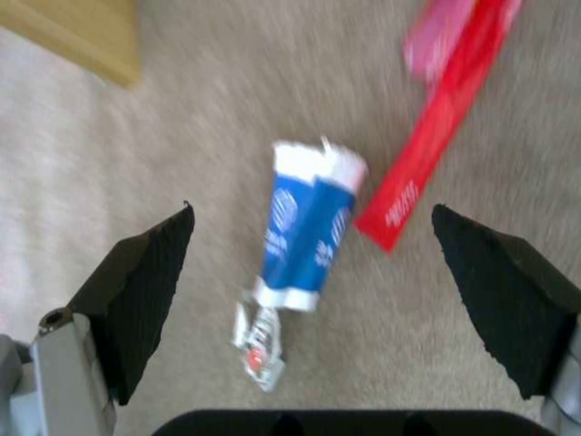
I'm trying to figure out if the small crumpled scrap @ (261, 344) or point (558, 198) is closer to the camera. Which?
point (558, 198)
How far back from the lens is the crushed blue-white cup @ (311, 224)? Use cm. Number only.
27.2
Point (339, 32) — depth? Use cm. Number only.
31.9
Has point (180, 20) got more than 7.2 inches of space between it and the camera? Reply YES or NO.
YES
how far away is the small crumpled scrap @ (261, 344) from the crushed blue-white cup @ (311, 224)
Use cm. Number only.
11.6
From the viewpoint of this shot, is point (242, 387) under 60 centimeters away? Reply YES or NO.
YES
